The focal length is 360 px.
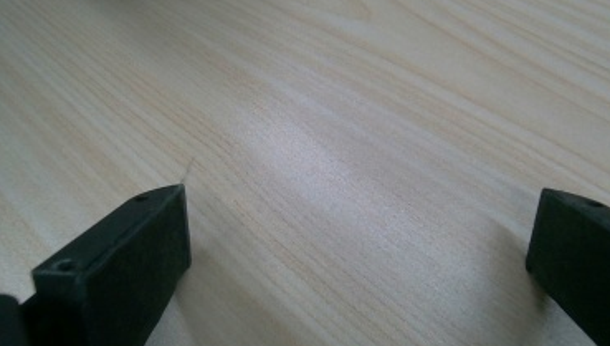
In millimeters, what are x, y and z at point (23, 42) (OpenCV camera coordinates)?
(-108, -50, 142)

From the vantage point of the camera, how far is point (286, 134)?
117mm

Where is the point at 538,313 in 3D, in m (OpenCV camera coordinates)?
(0.060, 0.036, 0.089)

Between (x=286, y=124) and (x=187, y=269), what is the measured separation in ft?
0.174

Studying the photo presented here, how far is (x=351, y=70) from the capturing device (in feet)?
0.421

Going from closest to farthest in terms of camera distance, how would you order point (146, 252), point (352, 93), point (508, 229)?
point (146, 252) < point (508, 229) < point (352, 93)

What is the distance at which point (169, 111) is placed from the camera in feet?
0.404

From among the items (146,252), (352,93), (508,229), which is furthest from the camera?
(352,93)

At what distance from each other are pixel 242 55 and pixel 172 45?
27 mm

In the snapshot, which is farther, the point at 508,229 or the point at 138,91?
the point at 138,91

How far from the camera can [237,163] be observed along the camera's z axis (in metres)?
0.113

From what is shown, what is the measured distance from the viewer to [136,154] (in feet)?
0.381

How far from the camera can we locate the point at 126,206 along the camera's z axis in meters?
0.073

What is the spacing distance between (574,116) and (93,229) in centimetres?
14.0

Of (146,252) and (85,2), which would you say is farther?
(85,2)

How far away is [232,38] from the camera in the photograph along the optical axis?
13.8 centimetres

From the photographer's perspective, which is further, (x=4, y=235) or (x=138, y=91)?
(x=138, y=91)

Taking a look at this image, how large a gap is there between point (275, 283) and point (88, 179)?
67 millimetres

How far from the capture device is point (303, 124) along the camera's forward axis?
11.8 centimetres

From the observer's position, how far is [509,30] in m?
0.135

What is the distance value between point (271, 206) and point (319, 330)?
0.119 feet

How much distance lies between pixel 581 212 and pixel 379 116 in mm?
65

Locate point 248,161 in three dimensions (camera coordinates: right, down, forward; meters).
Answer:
(-0.017, -0.004, 0.113)
